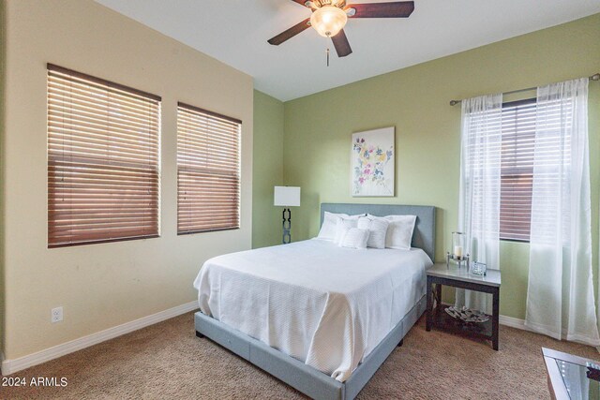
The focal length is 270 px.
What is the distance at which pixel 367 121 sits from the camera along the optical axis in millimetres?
3875

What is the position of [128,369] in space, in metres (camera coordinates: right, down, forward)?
(-1.30, 1.29, 2.05)

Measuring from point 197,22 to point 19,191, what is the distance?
2.09 m

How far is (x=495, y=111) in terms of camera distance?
2877mm

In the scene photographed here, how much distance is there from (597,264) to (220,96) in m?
4.29

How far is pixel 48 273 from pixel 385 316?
268cm

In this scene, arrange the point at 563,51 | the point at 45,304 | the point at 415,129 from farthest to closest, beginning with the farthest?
the point at 415,129 → the point at 563,51 → the point at 45,304

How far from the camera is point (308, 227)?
4.53 m

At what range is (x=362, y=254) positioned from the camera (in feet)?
9.34

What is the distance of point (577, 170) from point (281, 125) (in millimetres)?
3878

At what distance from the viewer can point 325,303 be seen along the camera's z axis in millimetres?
1691

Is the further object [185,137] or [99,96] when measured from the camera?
[185,137]

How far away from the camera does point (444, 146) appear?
3236mm

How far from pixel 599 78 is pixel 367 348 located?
3.08m

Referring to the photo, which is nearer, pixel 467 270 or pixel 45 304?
pixel 45 304

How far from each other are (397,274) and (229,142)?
2.63 meters

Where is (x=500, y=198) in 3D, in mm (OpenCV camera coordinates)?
(2110, -20, 2852)

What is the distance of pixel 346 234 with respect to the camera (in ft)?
10.9

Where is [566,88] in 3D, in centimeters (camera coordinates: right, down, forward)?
(249, -104, 252)

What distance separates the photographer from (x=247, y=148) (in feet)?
12.6

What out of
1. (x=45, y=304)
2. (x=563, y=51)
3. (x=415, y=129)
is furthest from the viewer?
(x=415, y=129)

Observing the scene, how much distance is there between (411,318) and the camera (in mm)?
2529
